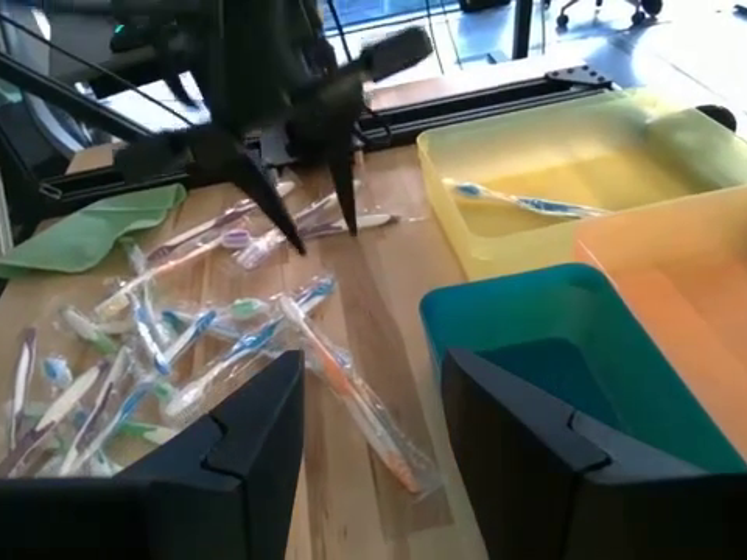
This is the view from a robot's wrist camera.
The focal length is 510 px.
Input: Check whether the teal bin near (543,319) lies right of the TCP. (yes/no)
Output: yes
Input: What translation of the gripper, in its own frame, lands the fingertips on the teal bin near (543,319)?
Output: 14.3 centimetres to the right / 10.3 centimetres down / 24.2 centimetres forward
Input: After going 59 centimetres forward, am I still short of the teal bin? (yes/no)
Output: no
